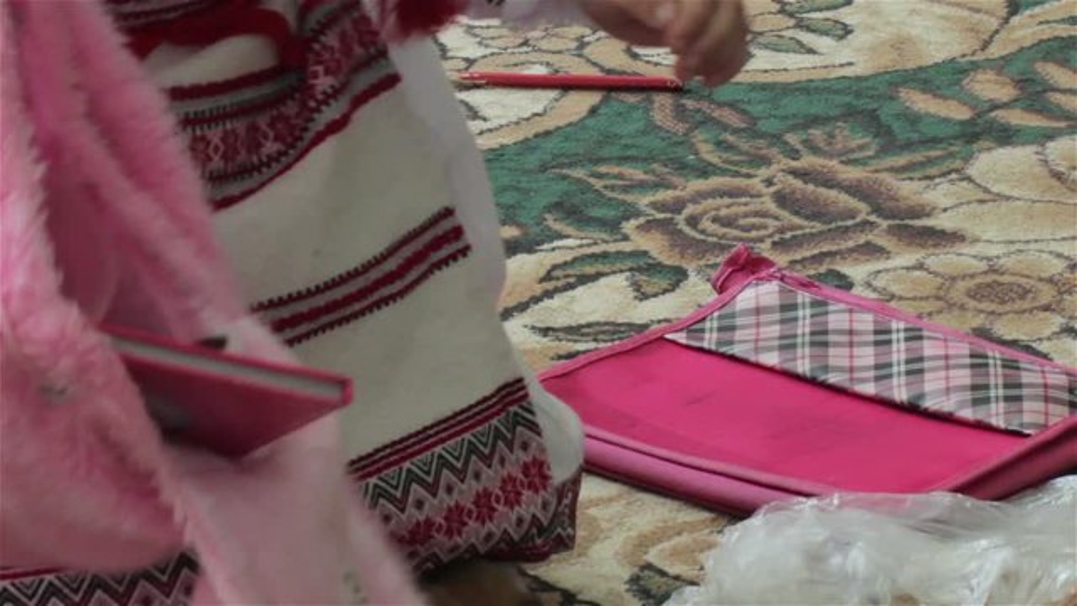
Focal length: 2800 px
Query: How long do you think the pink pencil is? Tell me briefly.
Result: My estimate is 0.19 m.
Query: Which sits closer to the camera, the pink book cover or the pink pencil, in this frame? Tell me briefly.
Result: The pink book cover, by the look of it.
